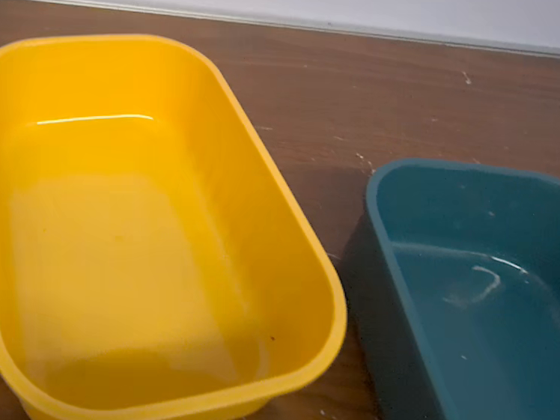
Q1. Give an estimate of the distance between the point at (88,358) and the point at (527,63).
A) 29cm B) 108cm C) 15cm D) 56cm
A1. D

Q2. Nearer to camera: the point at (442,249), or the point at (293,331)?
A) the point at (442,249) B) the point at (293,331)
A2. B

Q3. The point at (293,331) and the point at (84,227): distance?
A) 13cm B) 8cm
A3. A

Q4. Is it more than 20cm from the camera to the point at (88,358)?
A) Yes B) No
A4. A

Q5. How far away from the viewer does the point at (84,227) sit?
A) 18cm B) 30cm C) 11cm
A5. B

Q6. How much distance lies between the point at (442,249) and the point at (368,154), point to point?
A) 5cm B) 9cm C) 3cm
A6. B

